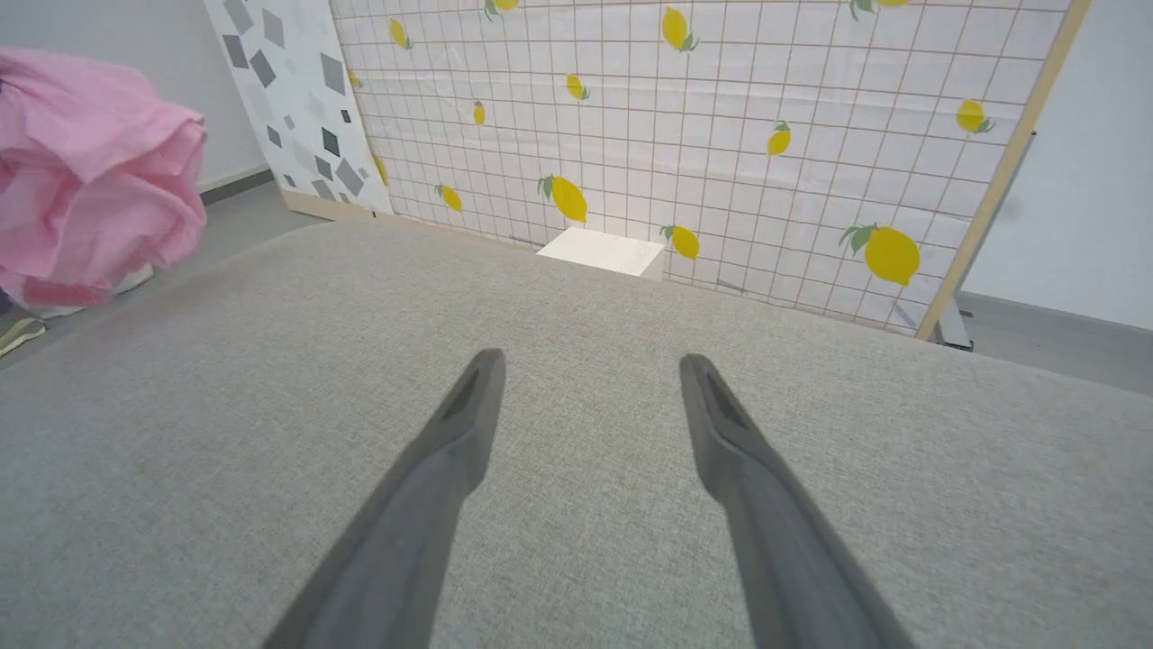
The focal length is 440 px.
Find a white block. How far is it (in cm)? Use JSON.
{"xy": [600, 251], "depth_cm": 80.7}
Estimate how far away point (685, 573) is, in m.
0.161
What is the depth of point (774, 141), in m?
0.625
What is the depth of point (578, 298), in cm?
31.0
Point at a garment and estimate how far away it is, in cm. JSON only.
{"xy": [90, 181], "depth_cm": 24.0}
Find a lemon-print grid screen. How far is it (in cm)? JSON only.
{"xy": [721, 135], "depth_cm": 65.6}
